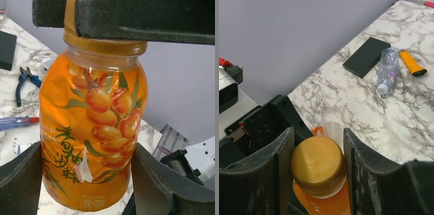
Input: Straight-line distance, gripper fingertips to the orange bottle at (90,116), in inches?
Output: Something like 2.1 in.
